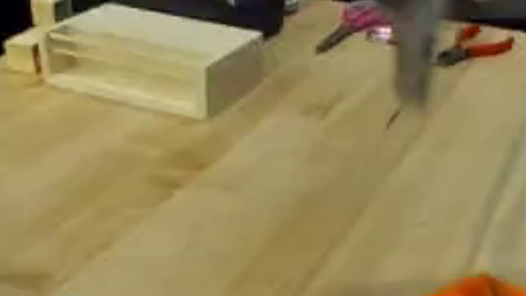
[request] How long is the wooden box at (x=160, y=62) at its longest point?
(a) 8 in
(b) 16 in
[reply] (a) 8 in
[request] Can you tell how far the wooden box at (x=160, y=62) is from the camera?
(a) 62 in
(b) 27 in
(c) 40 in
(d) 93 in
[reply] (b) 27 in
